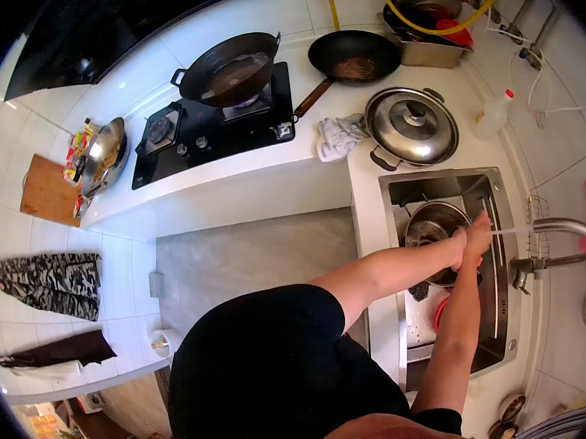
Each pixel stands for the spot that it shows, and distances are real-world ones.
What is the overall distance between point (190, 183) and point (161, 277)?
1290 mm

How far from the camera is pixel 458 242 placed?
1.218 ft

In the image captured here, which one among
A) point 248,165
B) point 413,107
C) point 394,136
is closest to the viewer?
point 413,107

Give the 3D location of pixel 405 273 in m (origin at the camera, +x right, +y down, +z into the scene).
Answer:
(0.191, 0.092, 0.340)

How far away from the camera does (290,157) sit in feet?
2.034

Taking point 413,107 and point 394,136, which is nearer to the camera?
point 413,107

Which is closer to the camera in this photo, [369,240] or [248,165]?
[369,240]

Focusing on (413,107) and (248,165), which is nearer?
(413,107)

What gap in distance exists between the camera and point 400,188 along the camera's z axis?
25.31 inches

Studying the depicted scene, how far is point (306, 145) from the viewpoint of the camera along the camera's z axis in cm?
63.6

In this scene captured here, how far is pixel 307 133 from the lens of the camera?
0.664 m

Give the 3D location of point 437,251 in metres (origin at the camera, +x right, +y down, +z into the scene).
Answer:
(0.277, 0.059, 0.364)

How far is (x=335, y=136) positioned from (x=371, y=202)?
0.203 m

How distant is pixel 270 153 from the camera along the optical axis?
0.644 m

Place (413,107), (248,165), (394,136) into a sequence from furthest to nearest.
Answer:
1. (248,165)
2. (394,136)
3. (413,107)

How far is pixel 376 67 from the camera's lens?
0.647 meters

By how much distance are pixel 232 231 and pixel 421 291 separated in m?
1.221

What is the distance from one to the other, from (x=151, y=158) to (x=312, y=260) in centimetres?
106.2

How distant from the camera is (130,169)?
0.832 meters

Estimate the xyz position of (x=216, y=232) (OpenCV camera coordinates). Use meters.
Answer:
(-0.529, 0.090, 1.493)

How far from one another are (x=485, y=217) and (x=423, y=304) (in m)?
0.395

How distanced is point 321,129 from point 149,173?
850 millimetres

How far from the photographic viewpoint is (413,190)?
641 millimetres
